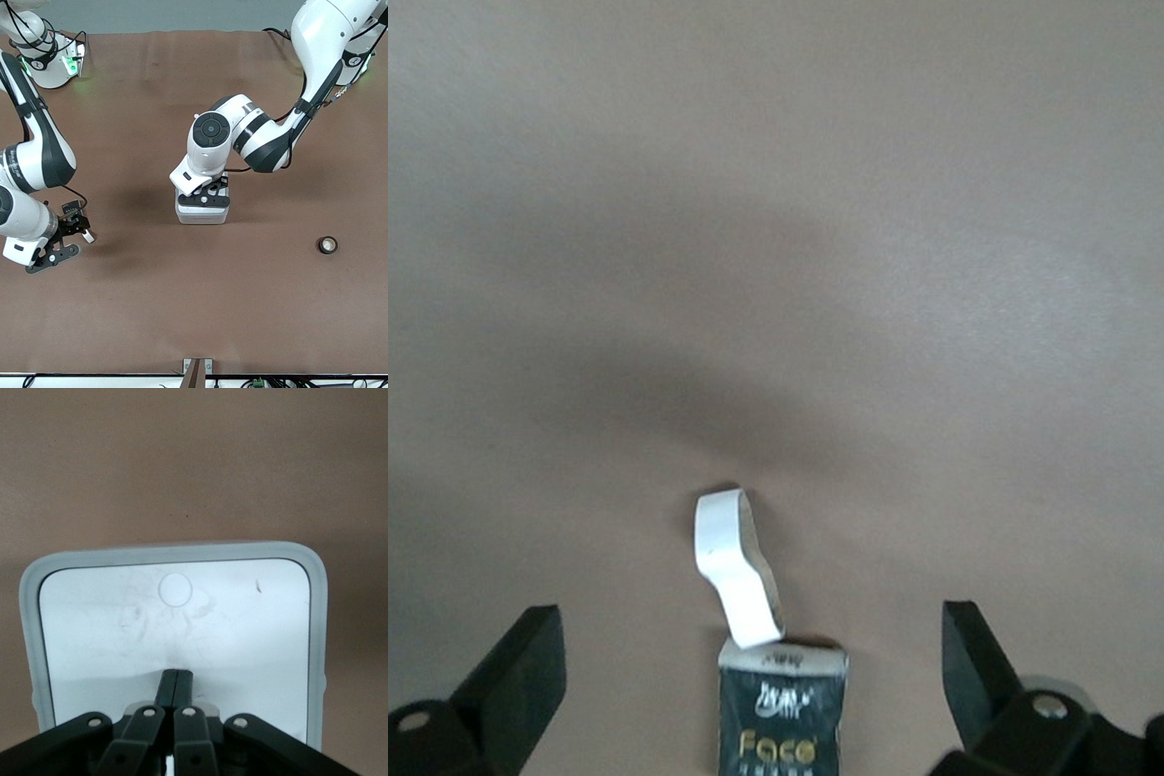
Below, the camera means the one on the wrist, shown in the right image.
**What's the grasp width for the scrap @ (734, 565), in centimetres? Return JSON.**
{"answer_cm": 2.5}

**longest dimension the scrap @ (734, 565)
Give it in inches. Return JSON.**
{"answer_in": 2.6}

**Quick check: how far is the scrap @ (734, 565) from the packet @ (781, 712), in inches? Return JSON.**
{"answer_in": 2.6}

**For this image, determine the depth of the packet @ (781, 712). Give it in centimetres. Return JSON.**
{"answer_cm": 26.2}

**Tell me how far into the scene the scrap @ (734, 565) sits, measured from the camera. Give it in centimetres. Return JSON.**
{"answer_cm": 25.1}

